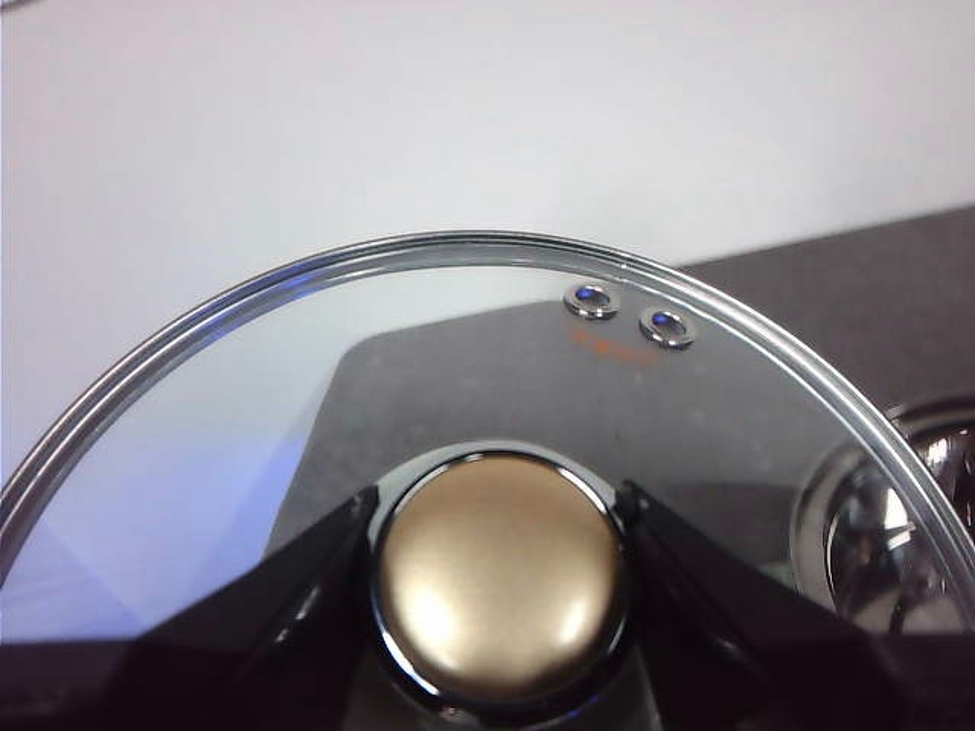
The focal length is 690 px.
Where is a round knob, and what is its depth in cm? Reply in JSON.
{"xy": [498, 593], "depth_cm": 9.7}
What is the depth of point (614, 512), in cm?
11.6
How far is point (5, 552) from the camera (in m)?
0.175
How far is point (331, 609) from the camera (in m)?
0.098
